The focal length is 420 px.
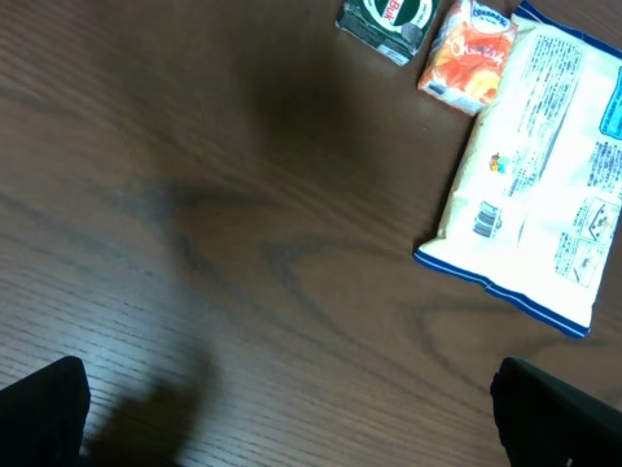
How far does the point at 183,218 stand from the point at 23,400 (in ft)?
0.663

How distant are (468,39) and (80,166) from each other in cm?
28.0

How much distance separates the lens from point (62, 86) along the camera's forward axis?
252 mm

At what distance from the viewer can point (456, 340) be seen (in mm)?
326

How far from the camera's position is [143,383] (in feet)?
0.837

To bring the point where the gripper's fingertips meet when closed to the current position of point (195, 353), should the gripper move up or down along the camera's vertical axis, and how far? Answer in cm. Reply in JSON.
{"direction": "down", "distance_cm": 4.3}

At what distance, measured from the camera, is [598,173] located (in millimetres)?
311

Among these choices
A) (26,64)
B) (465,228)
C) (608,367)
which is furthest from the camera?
(608,367)

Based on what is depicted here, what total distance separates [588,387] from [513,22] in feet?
0.986

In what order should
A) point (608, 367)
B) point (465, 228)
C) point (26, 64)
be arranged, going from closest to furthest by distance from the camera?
point (26, 64) < point (465, 228) < point (608, 367)

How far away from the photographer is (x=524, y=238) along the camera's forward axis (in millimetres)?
303

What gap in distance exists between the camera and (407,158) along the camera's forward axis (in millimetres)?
323

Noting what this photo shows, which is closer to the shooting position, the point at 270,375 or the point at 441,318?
the point at 270,375

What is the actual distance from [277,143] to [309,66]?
0.062 metres

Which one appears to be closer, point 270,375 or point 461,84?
point 270,375

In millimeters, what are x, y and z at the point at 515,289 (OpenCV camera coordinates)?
(146, 40, 310)

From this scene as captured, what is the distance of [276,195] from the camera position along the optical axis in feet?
0.949

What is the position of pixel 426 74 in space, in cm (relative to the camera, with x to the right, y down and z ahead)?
(8.4, -11.6, 31.1)

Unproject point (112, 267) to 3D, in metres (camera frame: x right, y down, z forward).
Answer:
(-0.124, 0.021, 0.254)

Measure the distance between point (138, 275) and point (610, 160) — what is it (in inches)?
13.32

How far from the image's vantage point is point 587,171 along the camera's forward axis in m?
0.311

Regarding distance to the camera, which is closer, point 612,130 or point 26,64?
point 26,64

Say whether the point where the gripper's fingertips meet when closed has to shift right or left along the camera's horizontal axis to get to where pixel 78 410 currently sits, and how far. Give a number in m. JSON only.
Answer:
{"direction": "left", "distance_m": 0.046}

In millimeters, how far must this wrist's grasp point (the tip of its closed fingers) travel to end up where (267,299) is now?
189

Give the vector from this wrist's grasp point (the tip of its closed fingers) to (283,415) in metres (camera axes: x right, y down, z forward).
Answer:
(-0.012, 0.088, 0.186)

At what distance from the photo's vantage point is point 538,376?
8.4cm

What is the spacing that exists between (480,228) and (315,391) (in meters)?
0.161
